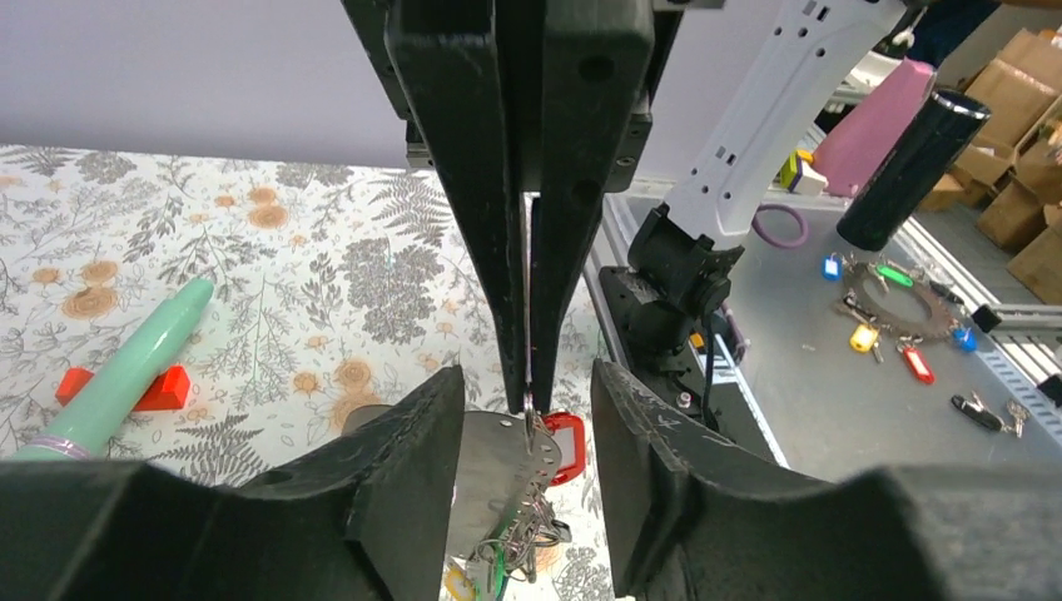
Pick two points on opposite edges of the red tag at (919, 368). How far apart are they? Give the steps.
Physical span ≈ 4.6 cm
Edges: (907, 347), (929, 384)
Span in pixels = sqrt((929 - 907)^2 + (384 - 347)^2) = 43 px
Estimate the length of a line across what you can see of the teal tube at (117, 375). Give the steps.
Physical span ≈ 3.4 cm
Edges: (105, 364), (139, 397)
Span in pixels = sqrt((139 - 105)^2 + (397 - 364)^2) = 47 px
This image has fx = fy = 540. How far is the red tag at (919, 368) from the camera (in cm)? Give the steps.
Depth = focal length * physical span / span in pixels = 540 * 4.6 / 43 = 57.8 cm
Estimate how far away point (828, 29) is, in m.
0.345
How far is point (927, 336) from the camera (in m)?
0.644
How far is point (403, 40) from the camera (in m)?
0.100
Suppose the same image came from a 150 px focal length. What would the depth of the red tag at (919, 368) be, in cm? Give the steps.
Depth = focal length * physical span / span in pixels = 150 * 4.6 / 43 = 16.0 cm
